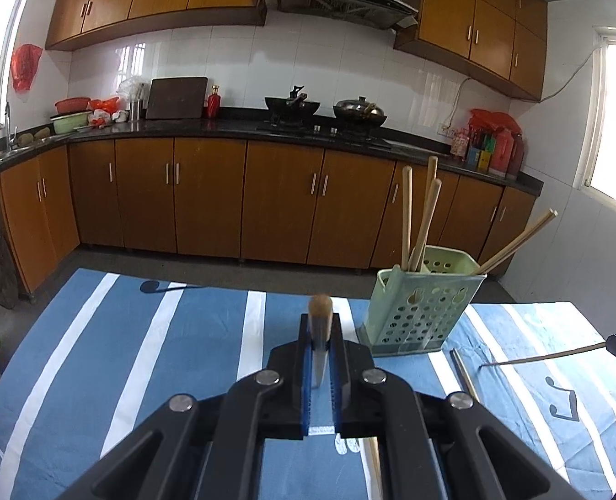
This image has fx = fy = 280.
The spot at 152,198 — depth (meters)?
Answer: Looks like 1.365 m.
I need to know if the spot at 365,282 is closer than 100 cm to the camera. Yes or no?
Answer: No
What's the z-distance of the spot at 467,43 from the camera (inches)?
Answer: The camera is 46.7 in from the spot at 467,43.
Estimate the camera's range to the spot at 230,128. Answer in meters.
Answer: The spot at 230,128 sits about 1.312 m away.
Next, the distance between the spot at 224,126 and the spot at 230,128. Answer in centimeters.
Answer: Roughly 8.7 cm.
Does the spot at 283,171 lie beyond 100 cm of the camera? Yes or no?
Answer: Yes
